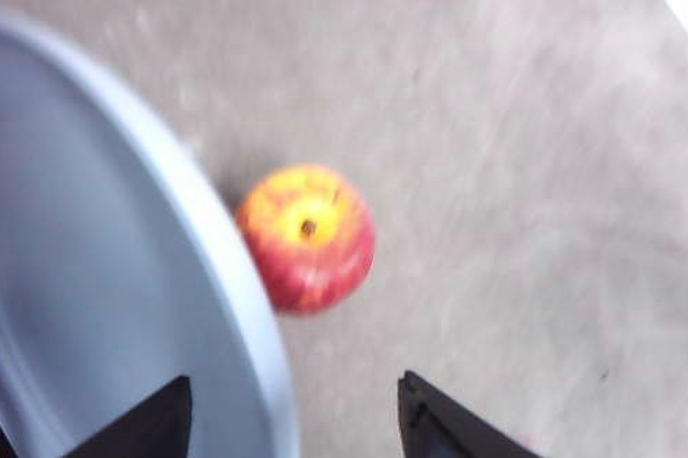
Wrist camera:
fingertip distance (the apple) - 17.5 cm.
